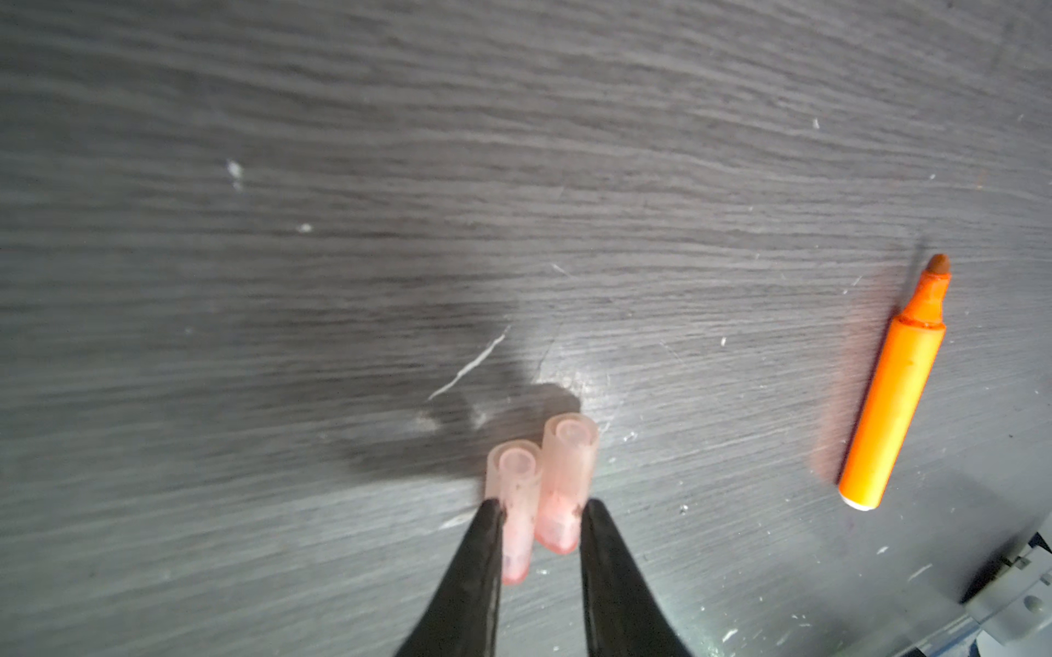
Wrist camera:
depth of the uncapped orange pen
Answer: 155 millimetres
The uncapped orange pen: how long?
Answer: 117 millimetres
